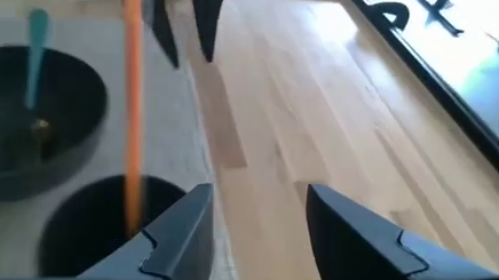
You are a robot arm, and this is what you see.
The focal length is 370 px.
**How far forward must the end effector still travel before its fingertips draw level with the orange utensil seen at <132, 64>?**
The fingertips would draw level with the orange utensil seen at <132, 64> after a forward move of 0.069 meters.

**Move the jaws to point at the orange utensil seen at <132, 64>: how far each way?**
The planar move that aligns the end effector with the orange utensil seen at <132, 64> is 0.054 meters left and 0.028 meters up.

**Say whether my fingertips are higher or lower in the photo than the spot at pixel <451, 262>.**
In the photo, the fingertips appear higher than the spot at pixel <451, 262>.

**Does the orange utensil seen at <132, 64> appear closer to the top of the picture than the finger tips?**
Yes.

